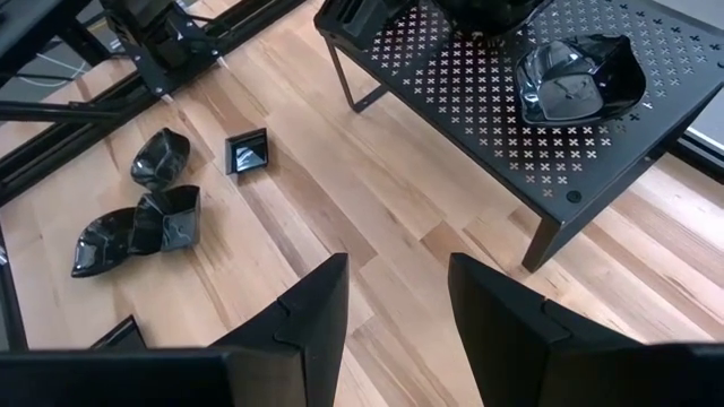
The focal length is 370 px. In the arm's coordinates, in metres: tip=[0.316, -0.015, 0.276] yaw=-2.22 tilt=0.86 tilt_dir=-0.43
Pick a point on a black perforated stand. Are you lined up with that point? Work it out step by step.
Black perforated stand: at (567, 167)
Spot straight below the gripper: (454, 353)
Gap right in the image ≈ 0.103 m
Gap up in the image ≈ 0.117 m
Image right, in the arm's axes = (cos(yaw), sin(yaw)) = (cos(-2.22), sin(-2.22)) = (-0.605, -0.797)
Image up, in the arm's axes = (-sin(yaw), cos(yaw)) = (0.797, -0.605)
Move = gap right × image right + gap up × image up = 0.103 × (-0.605, -0.797) + 0.117 × (0.797, -0.605) = (0.031, -0.153) m
Target = tip + move = (0.316, -0.015) + (0.031, -0.153) = (0.347, -0.168) m
Length of the move = √(0.031² + (-0.153)²) = 0.156 m
Lined up (within 0.02 m)? 0.156 ≥ 0.02, so no
